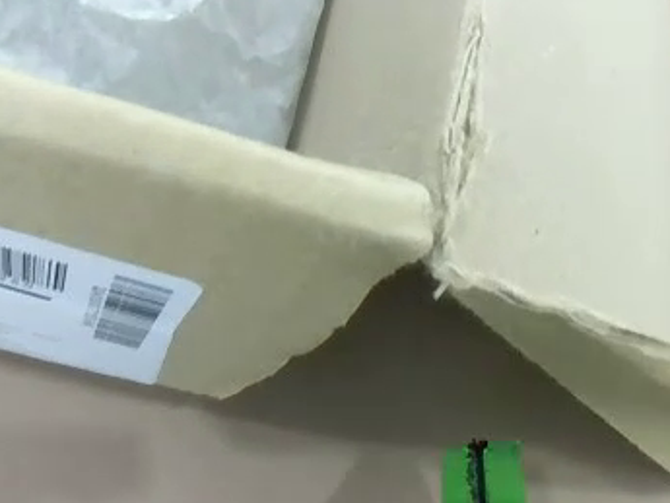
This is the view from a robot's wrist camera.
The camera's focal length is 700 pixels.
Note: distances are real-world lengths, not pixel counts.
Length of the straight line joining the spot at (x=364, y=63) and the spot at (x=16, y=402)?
Around 11.1cm, point to point.
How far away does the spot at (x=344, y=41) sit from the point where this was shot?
Roughly 13.2cm.
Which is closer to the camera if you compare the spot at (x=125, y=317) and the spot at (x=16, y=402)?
The spot at (x=125, y=317), it seems.
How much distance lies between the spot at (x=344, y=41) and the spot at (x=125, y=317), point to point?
7.0cm or so.
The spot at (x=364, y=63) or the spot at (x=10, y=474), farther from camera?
The spot at (x=10, y=474).
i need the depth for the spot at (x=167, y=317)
Depth: 9.2cm.
